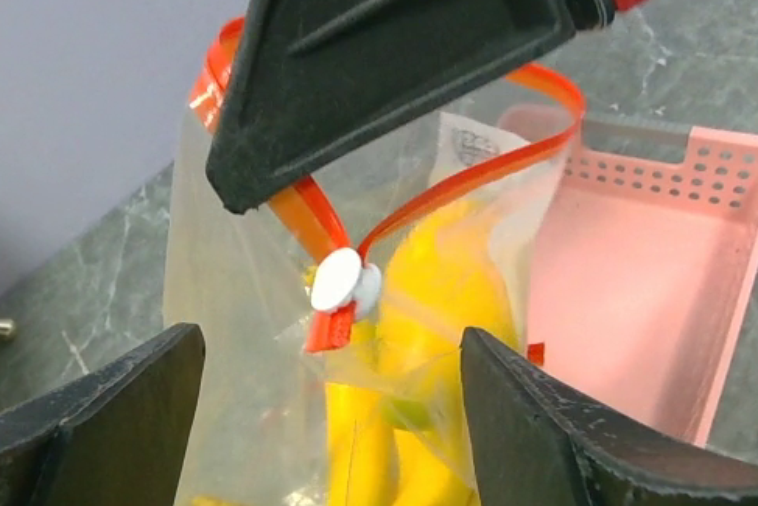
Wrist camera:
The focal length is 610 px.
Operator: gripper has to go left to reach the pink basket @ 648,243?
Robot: no
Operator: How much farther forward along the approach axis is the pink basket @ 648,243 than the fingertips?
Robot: ~25.6cm
